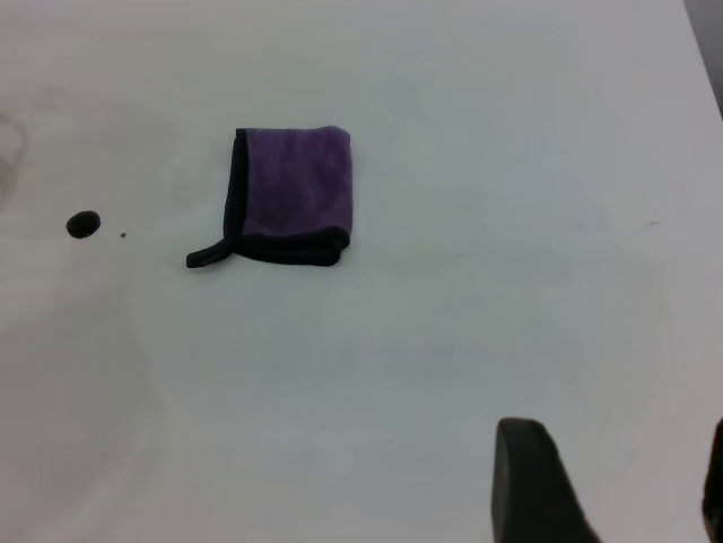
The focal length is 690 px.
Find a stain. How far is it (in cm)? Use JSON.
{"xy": [83, 224], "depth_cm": 57.3}
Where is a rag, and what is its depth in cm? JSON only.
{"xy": [294, 187], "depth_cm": 57.4}
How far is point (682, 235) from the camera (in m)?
0.562
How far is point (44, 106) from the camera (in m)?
0.640
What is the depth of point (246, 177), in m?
0.574
